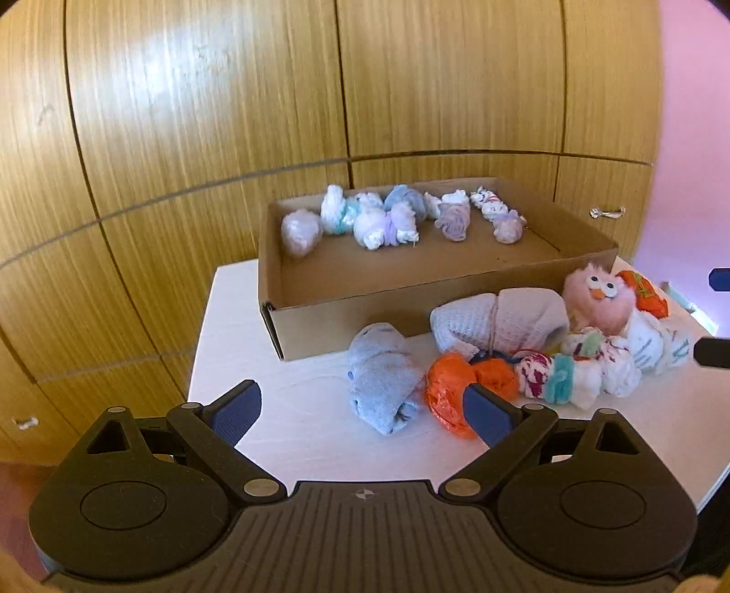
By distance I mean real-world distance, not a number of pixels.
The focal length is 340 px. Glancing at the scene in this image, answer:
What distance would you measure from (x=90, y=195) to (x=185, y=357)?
11.21 inches

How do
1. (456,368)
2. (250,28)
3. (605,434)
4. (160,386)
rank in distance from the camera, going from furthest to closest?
(160,386) > (250,28) > (456,368) > (605,434)

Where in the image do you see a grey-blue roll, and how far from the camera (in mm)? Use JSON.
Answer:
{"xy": [383, 379], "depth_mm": 169}

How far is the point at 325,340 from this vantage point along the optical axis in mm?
228

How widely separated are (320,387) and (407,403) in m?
0.066

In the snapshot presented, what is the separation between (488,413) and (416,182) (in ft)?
1.183

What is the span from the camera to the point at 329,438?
183 mm

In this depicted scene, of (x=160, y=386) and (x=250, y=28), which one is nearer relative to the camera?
(x=250, y=28)

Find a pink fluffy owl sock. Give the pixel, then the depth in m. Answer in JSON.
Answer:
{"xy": [598, 297], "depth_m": 0.211}

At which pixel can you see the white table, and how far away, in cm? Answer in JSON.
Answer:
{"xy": [297, 429], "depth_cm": 18.9}

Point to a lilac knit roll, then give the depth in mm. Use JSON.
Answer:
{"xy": [497, 319], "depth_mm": 201}

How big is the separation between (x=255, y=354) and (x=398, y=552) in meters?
0.218

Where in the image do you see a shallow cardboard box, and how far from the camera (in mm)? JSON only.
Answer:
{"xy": [347, 315], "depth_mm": 218}

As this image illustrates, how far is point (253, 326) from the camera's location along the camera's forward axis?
26.9cm

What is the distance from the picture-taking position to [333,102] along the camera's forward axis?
33.5 cm

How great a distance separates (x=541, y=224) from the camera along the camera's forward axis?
356 mm

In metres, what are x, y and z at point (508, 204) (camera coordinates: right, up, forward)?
(0.189, 0.137, 0.414)

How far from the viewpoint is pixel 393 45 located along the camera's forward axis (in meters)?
0.305

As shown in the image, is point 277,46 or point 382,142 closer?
point 277,46

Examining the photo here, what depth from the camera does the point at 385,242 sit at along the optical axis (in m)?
0.346

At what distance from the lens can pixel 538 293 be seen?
20.4cm

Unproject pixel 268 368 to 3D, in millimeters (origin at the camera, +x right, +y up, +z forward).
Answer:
(-68, -43, 230)
